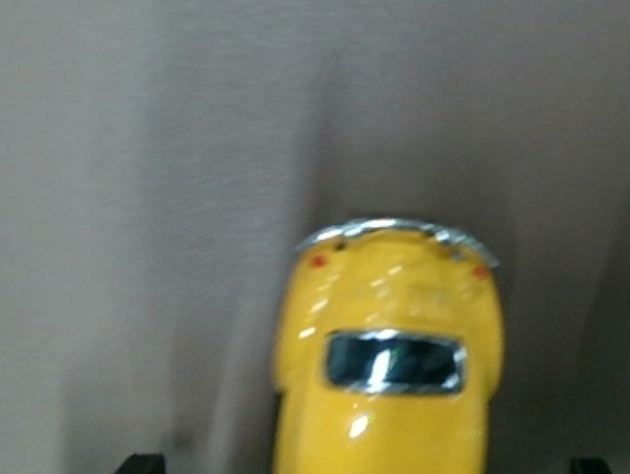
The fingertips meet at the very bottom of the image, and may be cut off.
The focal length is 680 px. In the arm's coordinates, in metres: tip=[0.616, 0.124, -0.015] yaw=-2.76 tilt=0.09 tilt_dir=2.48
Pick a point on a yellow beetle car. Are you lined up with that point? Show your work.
Yellow beetle car: pixel (386, 370)
Spot straight below the gripper: (370, 470)
Error right in the picture ≈ 0.004 m
Error up in the picture ≈ 0.042 m
Picture right, in the arm's axes = (cos(yaw), sin(yaw)) = (cos(-2.76), sin(-2.76)) = (-0.928, -0.372)
Picture up, in the arm's axes = (-sin(yaw), cos(yaw)) = (0.372, -0.928)
Move = error right × picture right + error up × picture up = 0.004 × (-0.928, -0.372) + 0.042 × (0.372, -0.928) = (0.012, -0.040) m
New position = tip + move = (0.616, 0.124) + (0.012, -0.040) = (0.628, 0.084) m
Distance to move = √(0.012² + (-0.040)²) = 0.042 m
Lined up (within 0.02 m)? 0.042 ≥ 0.02, so no
